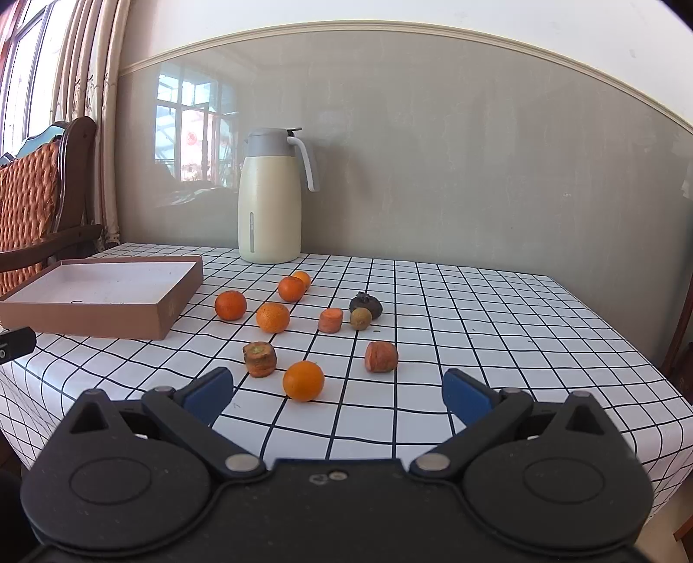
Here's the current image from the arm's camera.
In the real scene, the cream thermos jug at pixel (x=270, y=180) and the small brownish fruit at pixel (x=381, y=358) are separated by 0.436 metres, point to point.
The camera is separated from the small brownish fruit at pixel (x=381, y=358) by 0.304 metres.
Seen from the camera, the shallow brown cardboard box lies at a depth of 0.332 metres.
Measured across, the small brownish fruit at pixel (x=381, y=358) comes to 0.033 metres.
Measured point to point, the dark fruit at pixel (x=362, y=299) and the shallow brown cardboard box at pixel (x=140, y=321) are 0.283 metres apart.
